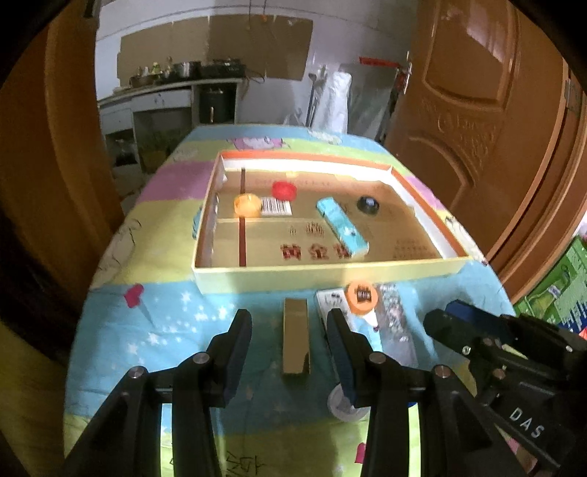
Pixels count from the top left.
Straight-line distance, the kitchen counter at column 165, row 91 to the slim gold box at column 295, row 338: one hundred seventy-four centimetres.
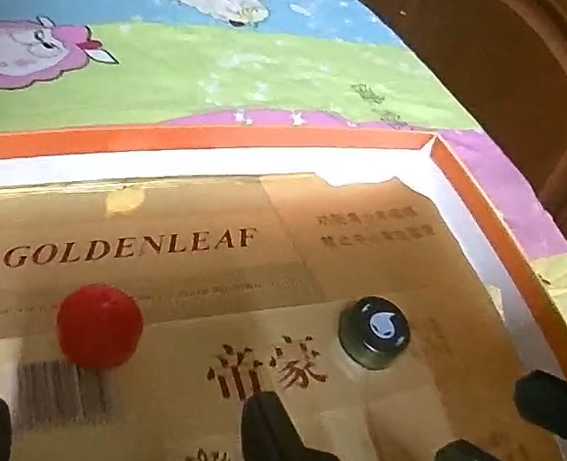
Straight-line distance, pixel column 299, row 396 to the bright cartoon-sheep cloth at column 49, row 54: twenty-seven centimetres.
